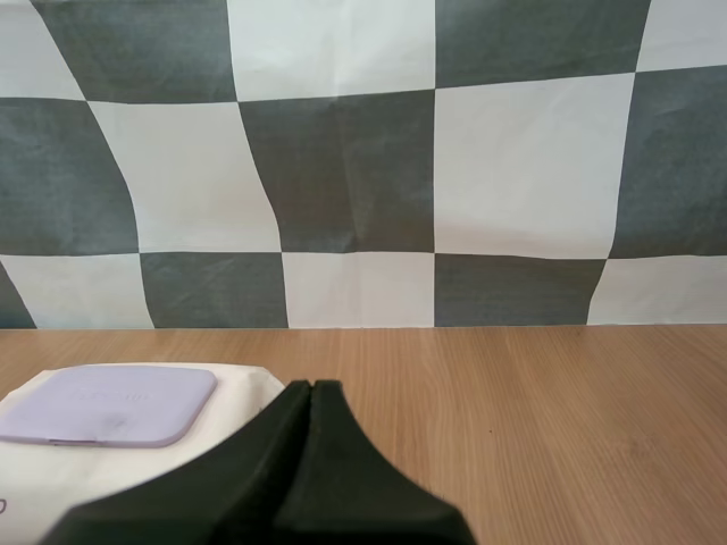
Tell me how far into the scene pixel (231, 218) sits, measured from the camera.
[A] 17 inches [B] 183 inches [C] 38 inches [D] 83 inches
[A]
how about pixel (186, 242), is it farther than 40 inches from the camera
[A] No [B] Yes
[A]
What is the distance between pixel (186, 242) and pixel (650, 464), measured point to point?
[A] 3 inches [B] 17 inches [C] 9 inches [D] 5 inches
[B]
If I'm looking through this camera, how far away is pixel (686, 143)?
[A] 14 inches [B] 7 inches
[A]
